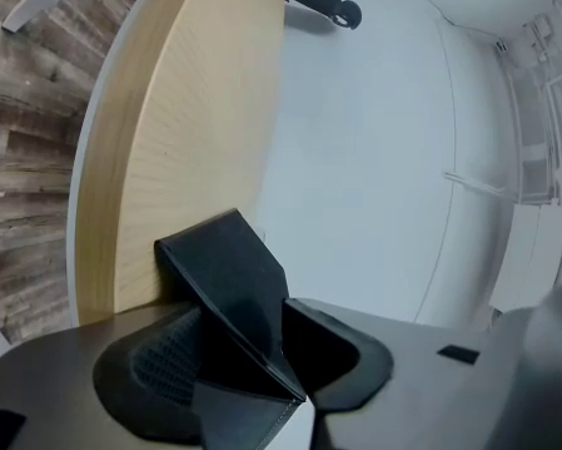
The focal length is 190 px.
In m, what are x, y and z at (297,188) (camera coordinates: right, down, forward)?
(0.095, -0.204, 1.063)

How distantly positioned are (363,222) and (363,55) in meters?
1.11

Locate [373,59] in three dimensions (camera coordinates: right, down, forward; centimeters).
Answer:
(68.3, -108.2, 97.8)

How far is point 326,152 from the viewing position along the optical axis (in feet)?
3.44

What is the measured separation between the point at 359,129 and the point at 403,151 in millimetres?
329

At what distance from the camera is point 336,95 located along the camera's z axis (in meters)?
1.00

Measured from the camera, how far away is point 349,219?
1.12 m

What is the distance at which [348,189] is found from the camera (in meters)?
1.09

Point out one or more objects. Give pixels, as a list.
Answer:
- box (230,295)

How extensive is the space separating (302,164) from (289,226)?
35.7 cm

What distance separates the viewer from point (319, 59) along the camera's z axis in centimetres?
95.7

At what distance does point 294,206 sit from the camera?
107.7 cm

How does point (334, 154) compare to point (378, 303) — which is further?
point (378, 303)

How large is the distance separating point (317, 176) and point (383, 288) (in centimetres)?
86.8

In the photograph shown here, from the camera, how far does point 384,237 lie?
3.797ft

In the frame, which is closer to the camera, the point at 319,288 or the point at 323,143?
the point at 323,143

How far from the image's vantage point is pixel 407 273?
1218 millimetres

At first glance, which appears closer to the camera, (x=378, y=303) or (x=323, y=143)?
(x=323, y=143)
